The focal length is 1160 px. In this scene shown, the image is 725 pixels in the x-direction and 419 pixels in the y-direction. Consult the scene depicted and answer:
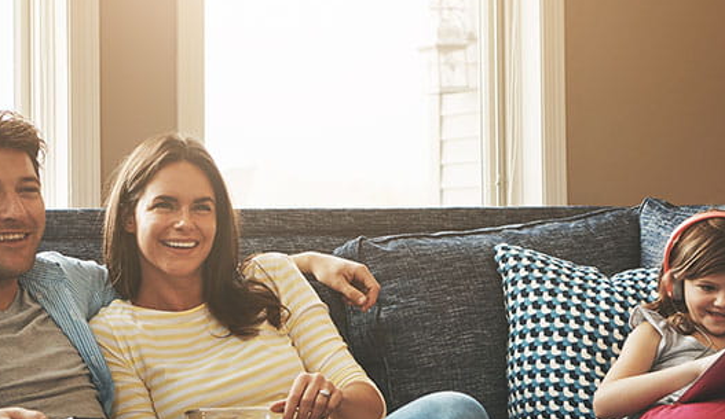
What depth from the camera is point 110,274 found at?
78.4 inches

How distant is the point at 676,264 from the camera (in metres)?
2.16

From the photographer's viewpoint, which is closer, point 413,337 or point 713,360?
point 713,360

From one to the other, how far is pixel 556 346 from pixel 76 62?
120cm

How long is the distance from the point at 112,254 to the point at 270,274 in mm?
268

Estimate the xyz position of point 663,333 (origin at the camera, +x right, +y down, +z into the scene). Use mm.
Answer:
(555, 228, 2107)

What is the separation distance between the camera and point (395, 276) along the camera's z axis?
2277 mm

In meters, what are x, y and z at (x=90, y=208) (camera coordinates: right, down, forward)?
(-0.56, 0.00, 2.46)

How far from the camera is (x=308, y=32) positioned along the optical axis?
300cm

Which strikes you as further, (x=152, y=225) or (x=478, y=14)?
(x=478, y=14)

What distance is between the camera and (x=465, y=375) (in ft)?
7.32

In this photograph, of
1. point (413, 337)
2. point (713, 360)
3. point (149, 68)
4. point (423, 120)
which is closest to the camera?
point (713, 360)

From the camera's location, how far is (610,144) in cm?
329

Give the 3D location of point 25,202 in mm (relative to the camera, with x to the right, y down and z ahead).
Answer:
(-519, -10, 1845)

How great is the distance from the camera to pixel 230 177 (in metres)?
2.88

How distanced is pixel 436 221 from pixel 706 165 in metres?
1.25

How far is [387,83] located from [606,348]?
1.19 meters

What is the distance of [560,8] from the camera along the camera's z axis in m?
3.19

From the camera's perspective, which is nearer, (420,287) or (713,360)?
(713,360)

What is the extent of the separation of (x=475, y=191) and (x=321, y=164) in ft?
1.61

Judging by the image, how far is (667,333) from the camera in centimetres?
211

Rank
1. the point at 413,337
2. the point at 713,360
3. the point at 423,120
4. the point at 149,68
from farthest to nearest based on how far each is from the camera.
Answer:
1. the point at 423,120
2. the point at 149,68
3. the point at 413,337
4. the point at 713,360

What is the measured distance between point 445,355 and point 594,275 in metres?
0.35
